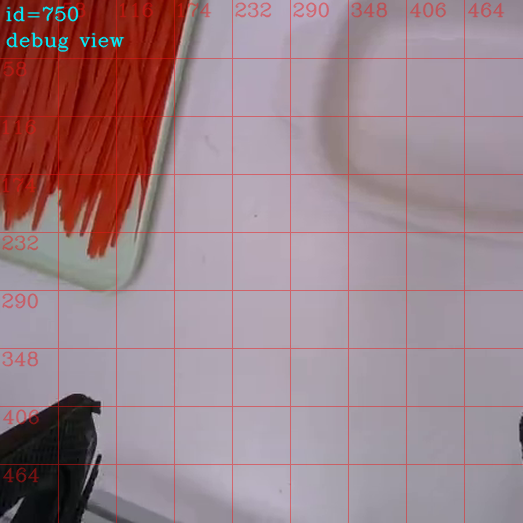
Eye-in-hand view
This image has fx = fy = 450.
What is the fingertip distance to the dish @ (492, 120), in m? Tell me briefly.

About 0.250 m straight-line.

